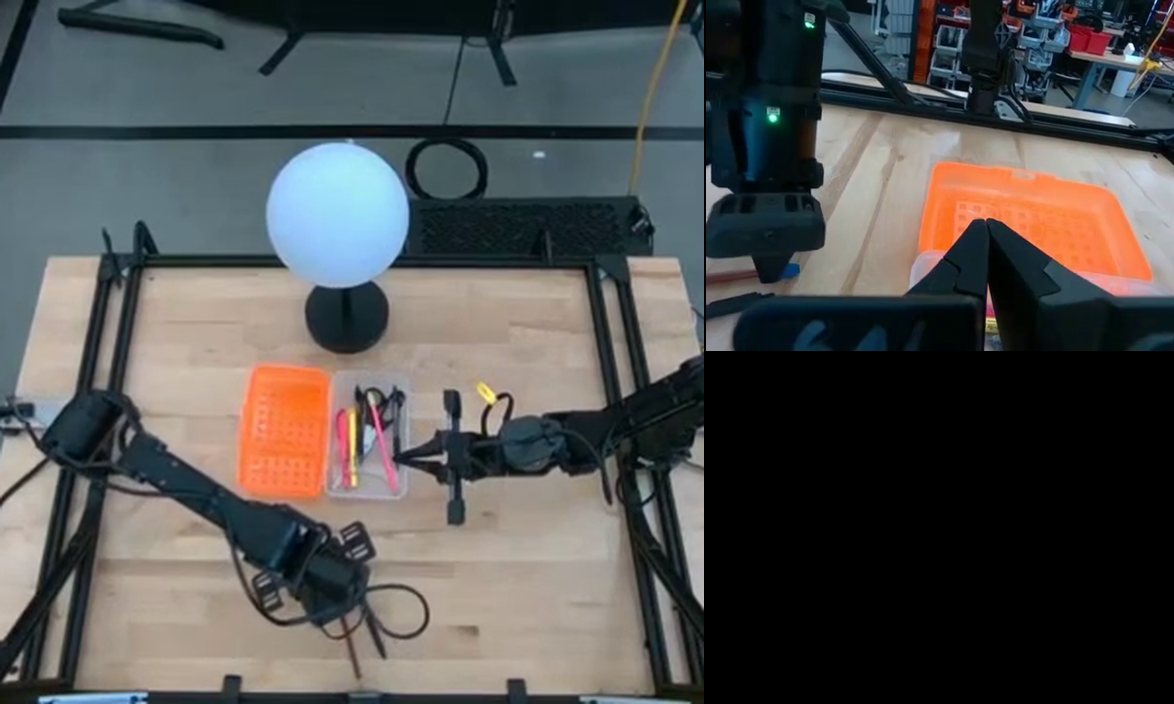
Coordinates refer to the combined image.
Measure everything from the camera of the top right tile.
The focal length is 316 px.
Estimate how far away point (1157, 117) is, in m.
3.143
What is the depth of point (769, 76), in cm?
18.3
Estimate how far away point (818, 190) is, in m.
0.354
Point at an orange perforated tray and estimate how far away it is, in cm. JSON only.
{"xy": [1031, 220], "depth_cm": 36.0}
